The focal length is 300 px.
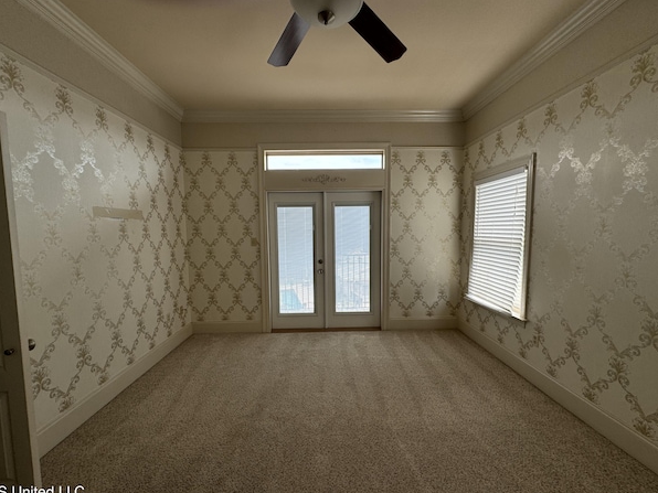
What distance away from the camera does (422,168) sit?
3.91 metres

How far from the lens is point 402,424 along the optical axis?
2.09 metres

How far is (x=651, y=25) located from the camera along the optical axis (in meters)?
1.69

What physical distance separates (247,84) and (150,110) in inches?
41.8

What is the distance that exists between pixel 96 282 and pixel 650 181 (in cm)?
374

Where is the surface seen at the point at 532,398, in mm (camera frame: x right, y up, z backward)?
(1634, -1221, -2380)

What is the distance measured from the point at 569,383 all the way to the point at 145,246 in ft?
12.6

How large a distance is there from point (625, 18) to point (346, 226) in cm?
292

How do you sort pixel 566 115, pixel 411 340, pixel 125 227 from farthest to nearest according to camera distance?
pixel 411 340 > pixel 125 227 > pixel 566 115

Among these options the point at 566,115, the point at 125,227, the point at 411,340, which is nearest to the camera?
the point at 566,115

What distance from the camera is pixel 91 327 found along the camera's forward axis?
7.47ft

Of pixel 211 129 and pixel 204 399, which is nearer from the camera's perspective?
pixel 204 399

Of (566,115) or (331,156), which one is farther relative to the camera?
(331,156)

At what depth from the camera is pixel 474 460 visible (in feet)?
5.75

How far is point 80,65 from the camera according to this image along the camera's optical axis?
224cm

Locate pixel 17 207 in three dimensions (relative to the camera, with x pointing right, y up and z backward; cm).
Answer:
(-179, 22, -172)

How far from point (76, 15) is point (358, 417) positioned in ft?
11.2

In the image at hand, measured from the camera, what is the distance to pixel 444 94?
3.38m

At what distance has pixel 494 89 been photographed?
3123 mm

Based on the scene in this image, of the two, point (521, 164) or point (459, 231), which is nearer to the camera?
point (521, 164)

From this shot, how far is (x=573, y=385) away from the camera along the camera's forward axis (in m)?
2.19

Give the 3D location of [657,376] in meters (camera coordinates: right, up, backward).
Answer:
(1.83, -0.73, -1.66)

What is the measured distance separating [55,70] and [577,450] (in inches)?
164
